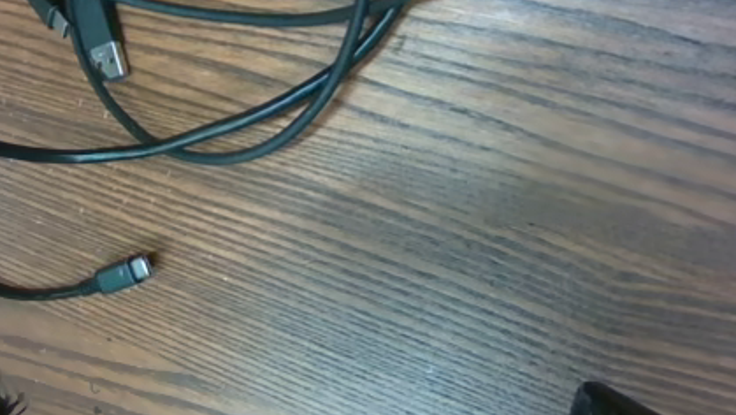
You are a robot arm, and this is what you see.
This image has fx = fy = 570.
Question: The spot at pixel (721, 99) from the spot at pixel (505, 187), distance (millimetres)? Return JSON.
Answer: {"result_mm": 59}

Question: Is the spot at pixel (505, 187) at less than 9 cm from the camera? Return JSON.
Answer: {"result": false}

